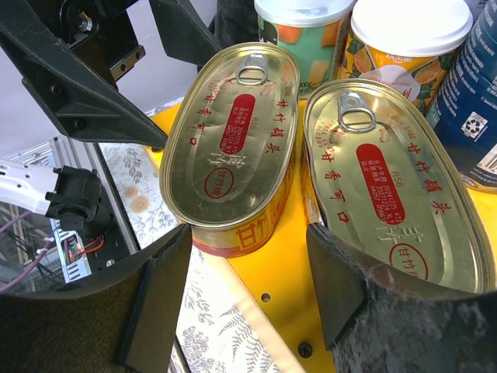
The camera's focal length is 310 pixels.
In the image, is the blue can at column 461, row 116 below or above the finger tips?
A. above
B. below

A

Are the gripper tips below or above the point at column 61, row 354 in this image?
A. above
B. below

A

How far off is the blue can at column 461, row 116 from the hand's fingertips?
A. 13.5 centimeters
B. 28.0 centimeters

A

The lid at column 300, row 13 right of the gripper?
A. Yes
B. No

A

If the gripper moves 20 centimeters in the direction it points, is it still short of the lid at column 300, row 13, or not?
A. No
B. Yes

A

